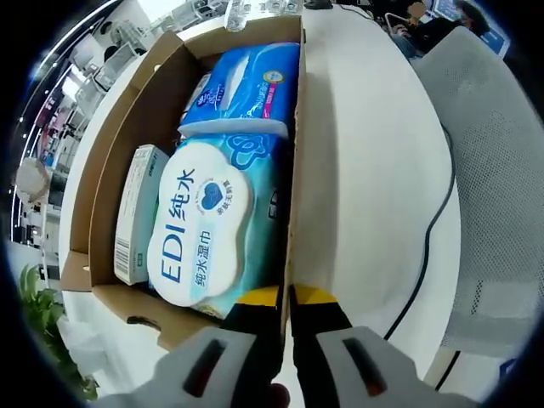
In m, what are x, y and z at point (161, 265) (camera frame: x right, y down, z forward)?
(-0.078, 0.038, 0.093)

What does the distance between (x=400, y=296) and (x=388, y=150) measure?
13.9cm

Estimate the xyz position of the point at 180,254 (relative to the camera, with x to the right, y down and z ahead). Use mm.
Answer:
(-61, 29, 93)

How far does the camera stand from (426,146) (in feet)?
0.472

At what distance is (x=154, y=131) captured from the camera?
0.438ft

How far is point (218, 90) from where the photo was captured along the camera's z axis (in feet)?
0.397

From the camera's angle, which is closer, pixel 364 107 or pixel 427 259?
pixel 427 259

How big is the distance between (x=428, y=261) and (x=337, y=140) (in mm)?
147

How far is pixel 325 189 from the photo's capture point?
0.491ft

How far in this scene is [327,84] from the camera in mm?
177

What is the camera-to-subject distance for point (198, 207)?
9.6cm

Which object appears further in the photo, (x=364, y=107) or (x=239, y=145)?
(x=364, y=107)

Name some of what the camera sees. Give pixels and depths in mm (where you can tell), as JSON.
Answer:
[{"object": "mesh chair", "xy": [501, 161]}, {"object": "blue pack", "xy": [246, 89], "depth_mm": 117}, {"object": "large wipes pack", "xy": [212, 225], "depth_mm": 93}, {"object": "box", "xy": [110, 170]}, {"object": "slim carton", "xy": [140, 208], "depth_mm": 106}, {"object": "raised lid", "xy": [294, 170]}]

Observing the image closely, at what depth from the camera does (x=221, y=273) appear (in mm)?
88

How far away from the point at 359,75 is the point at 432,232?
0.688 feet

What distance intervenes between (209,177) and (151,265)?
74mm

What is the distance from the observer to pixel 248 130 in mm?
119

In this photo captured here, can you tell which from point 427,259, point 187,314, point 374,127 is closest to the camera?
point 187,314
